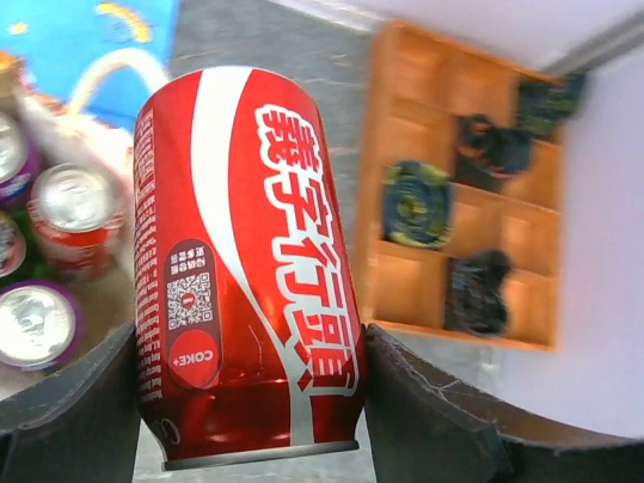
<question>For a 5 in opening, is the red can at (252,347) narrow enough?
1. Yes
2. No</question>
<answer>1</answer>
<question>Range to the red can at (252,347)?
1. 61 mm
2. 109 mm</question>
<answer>2</answer>
